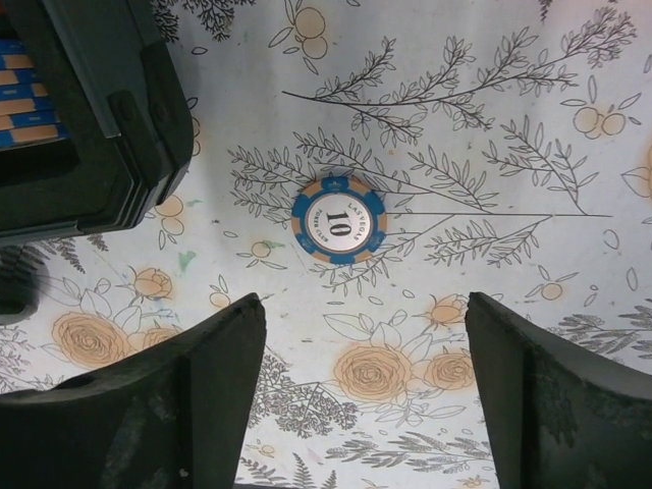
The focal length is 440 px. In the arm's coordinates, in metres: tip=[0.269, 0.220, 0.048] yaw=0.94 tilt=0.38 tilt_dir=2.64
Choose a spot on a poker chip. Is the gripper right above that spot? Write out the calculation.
Poker chip: at (337, 209)
Where the gripper would land: (371, 243)
Offset right in the picture ≈ -0.014 m
Offset up in the picture ≈ 0.016 m
Picture right, in the arm's axes = (cos(yaw), sin(yaw)) = (cos(0.94), sin(0.94)) = (0.590, 0.808)
Picture up, in the arm's axes = (-sin(yaw), cos(yaw)) = (-0.808, 0.590)
Move = offset right · picture right + offset up · picture up = -0.014 · (0.590, 0.808) + 0.016 · (-0.808, 0.590) = (-0.021, -0.002) m
Goal = tip + move = (0.269, 0.220) + (-0.021, -0.002) = (0.248, 0.218) m
Distance to move = √((-0.021)² + (-0.002)²) = 0.021 m
Lined up (within 0.02 m)? 0.021 ≥ 0.02, so no
